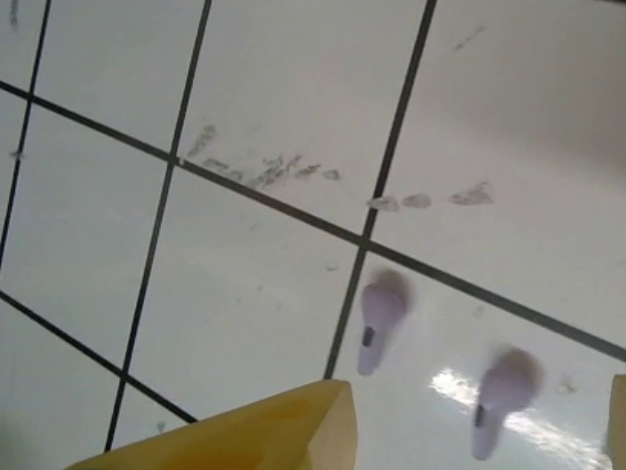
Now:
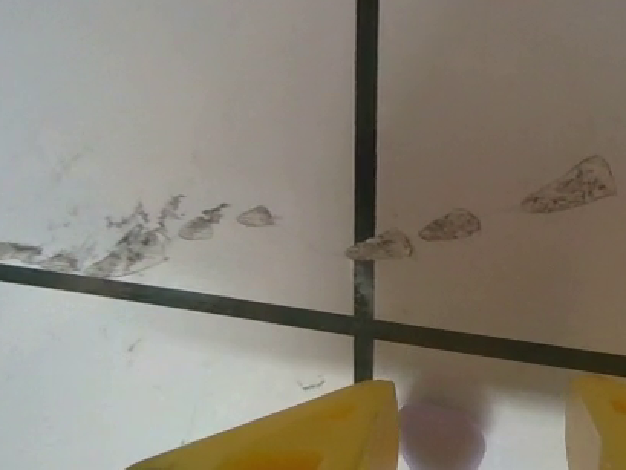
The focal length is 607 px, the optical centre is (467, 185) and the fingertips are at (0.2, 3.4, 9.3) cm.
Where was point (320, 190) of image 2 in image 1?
[364, 168]
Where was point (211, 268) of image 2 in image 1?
[303, 196]
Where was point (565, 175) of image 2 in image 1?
[472, 187]
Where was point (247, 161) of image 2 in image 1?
[335, 146]
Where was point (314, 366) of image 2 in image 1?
[336, 258]
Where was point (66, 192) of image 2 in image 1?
[249, 141]
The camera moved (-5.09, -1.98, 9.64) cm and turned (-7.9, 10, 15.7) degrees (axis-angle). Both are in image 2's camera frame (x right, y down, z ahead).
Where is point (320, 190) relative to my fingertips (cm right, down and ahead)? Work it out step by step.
Match in image 1: (364, 168)
Lens distortion: small
With the camera's turn undone = (364, 168) rotated by (7.9, -10, -15.7) degrees = (237, 127)
Parallax in x = 237 - 320 = -83 px
Pixels from centre = 237 - 467 = -230 px
Depth = (focal length * move right - pixels from centre * move ahead) / parallax = (607 * (-5.09) - (-230) * 9.64) / (-83) = (-3089.63 - (-2217.2)) / (-83) = -872.43 / (-83) = 10.5 cm
Right of the camera = (x - centre x) * depth / focal length = (320 - 467) * 10.5 / 607 = -2.5 cm
Down from the camera = (y - centre y) * depth / focal length = (190 - 185) * 10.5 / 607 = 0.1 cm
Offset = (right, down, depth) - fingertips = (-2.5, 0.1, 10.5) - (0.2, 3.4, 9.3) = (-2.7, -3.3, 1.2) cm
Would the fingertips close on that exact spot? no
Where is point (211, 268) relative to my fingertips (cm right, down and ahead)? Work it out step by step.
Match in image 1: (303, 196)
Lens distortion: small
With the camera's turn undone = (303, 196) rotated by (7.9, -10, -15.7) degrees = (181, 173)
Parallax in y = 173 - 268 = -95 px
Pixels from centre = 173 - 185 = -12 px
Depth = (focal length * move down - pixels from centre * move ahead) / parallax = (607 * (-1.98) - (-12) * 9.64) / (-95) = (-1201.86 - (-115.68)) / (-95) = -1086.18 / (-95) = 11.4 cm
Right of the camera = (x - centre x) * depth / focal length = (211 - 467) * 11.4 / 607 = -4.8 cm
Down from the camera = (y - centre y) * depth / focal length = (268 - 185) * 11.4 / 607 = 1.6 cm
Offset = (right, down, depth) - fingertips = (-4.8, 1.6, 11.4) - (0.2, 3.4, 9.3) = (-5.0, -1.8, 2.1) cm
Would the fingertips close on that exact spot? no
